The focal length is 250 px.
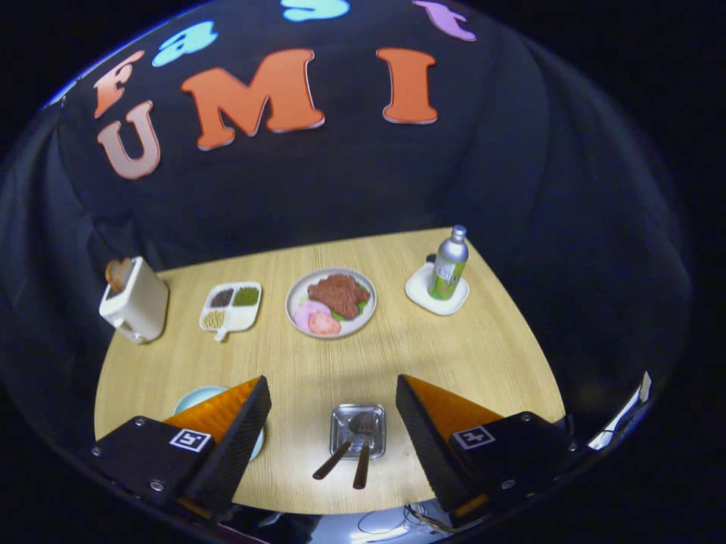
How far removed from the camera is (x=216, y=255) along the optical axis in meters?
0.769

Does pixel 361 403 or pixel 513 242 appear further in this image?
pixel 513 242

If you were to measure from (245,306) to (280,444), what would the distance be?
0.371 m

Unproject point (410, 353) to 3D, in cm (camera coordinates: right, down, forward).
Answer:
(9.5, 18.0, 45.1)

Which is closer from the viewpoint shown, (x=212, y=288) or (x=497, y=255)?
(x=212, y=288)

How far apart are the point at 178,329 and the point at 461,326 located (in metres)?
0.681

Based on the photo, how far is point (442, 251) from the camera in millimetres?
466

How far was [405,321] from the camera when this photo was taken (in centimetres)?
51.5

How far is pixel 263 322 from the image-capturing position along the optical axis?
1.711 feet

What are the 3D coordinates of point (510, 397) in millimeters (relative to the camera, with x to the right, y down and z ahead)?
(294, 264, 351)

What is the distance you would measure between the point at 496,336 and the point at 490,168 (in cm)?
57.5

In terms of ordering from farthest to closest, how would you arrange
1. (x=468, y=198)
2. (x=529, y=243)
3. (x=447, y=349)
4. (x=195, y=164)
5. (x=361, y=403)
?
(x=529, y=243), (x=468, y=198), (x=195, y=164), (x=447, y=349), (x=361, y=403)

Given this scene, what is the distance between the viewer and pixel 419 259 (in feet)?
2.209

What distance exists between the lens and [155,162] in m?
0.466

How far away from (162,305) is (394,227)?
0.757 m

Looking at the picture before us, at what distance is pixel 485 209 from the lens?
0.764 m

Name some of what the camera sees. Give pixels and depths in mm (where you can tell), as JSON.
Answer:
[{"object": "shiny wire cutlery holder", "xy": [376, 411]}, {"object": "bottle", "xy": [450, 264], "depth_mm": 458}, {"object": "wooden table", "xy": [312, 363], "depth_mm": 443}, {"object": "light blue plate", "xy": [199, 397]}, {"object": "toaster", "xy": [137, 306], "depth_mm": 391}, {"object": "spoon", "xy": [330, 461]}]

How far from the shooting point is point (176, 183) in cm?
54.4
